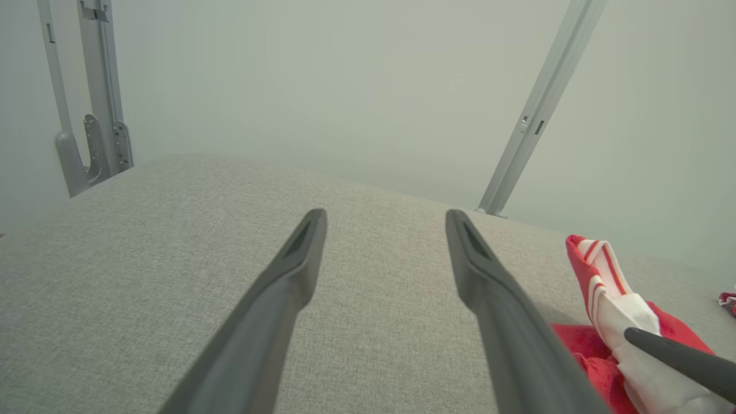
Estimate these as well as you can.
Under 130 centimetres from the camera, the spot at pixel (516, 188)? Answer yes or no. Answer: yes
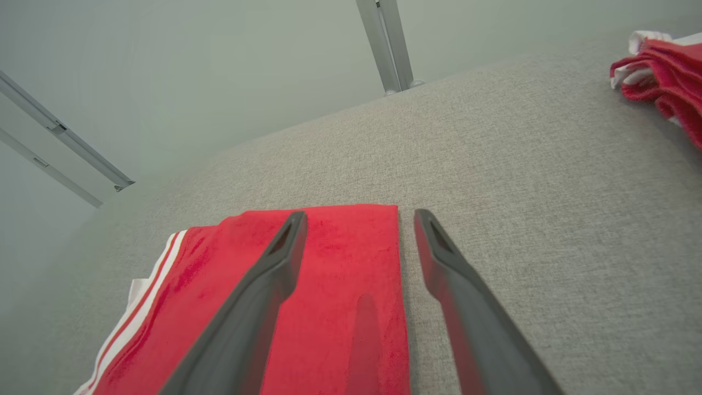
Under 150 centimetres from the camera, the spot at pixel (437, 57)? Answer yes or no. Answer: yes
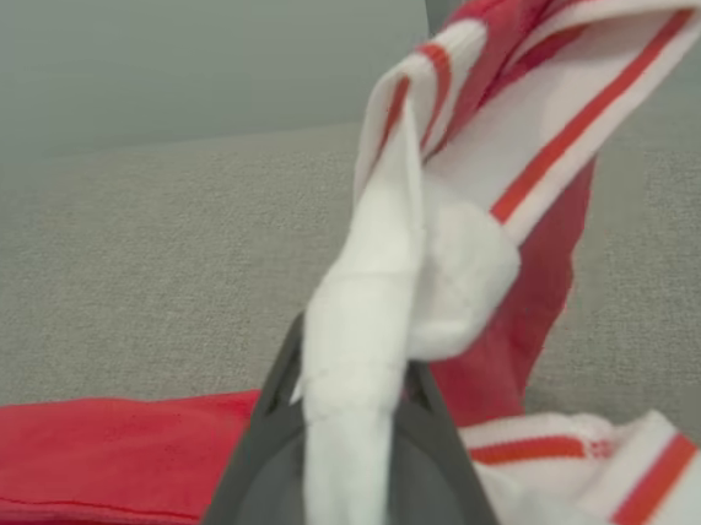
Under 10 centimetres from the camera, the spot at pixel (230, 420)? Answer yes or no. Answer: no
